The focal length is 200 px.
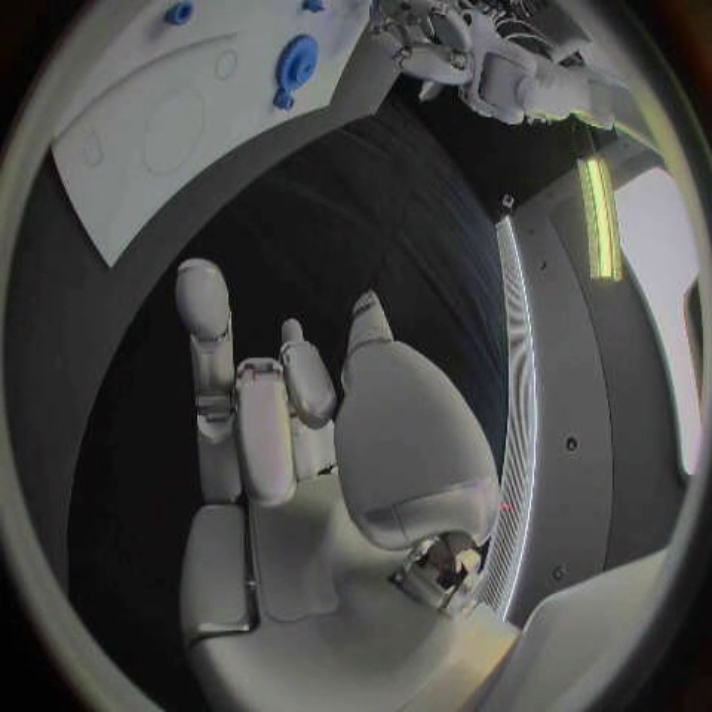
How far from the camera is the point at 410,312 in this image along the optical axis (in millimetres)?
886

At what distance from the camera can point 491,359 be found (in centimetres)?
113.6

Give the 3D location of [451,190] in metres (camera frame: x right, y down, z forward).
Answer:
(0.922, -1.211, 1.443)

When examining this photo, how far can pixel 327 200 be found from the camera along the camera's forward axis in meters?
0.812

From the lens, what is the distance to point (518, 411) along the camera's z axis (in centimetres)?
103.1

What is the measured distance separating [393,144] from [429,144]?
731mm

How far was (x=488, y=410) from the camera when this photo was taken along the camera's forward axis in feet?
3.359

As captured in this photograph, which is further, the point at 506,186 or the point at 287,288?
the point at 506,186

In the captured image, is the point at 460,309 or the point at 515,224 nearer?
the point at 460,309

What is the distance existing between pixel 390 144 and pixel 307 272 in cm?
123.4

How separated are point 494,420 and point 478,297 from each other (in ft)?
2.222

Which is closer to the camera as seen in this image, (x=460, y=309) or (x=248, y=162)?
(x=248, y=162)

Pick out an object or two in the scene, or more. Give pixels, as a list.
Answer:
- blue disc (295,63)
- board (165,125)

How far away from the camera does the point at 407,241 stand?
98.2 cm

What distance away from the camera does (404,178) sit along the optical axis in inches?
44.32

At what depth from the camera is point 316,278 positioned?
722mm

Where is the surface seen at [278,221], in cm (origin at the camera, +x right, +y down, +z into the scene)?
(-28.5, -42.5, 68.9)

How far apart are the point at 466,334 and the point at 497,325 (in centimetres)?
50.8
